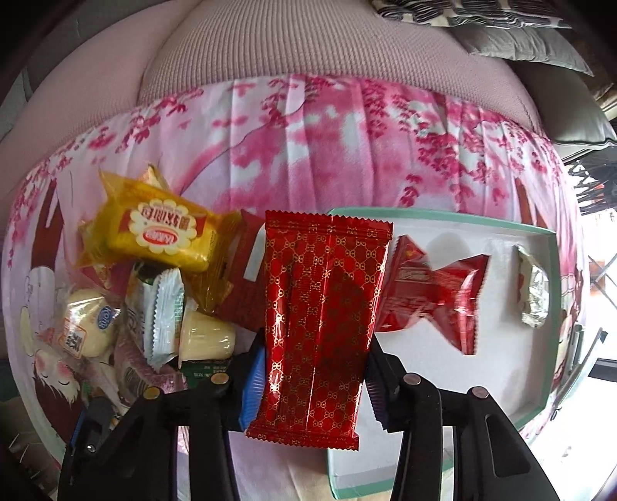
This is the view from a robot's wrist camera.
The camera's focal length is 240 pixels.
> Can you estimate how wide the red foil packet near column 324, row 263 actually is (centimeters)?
4.7 centimeters, roughly.
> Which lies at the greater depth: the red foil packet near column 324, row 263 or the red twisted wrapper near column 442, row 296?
My answer is the red twisted wrapper.
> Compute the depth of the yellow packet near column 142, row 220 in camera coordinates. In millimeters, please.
That's 107 millimeters.
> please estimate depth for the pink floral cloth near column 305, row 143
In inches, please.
Somewhere near 7.0 inches.
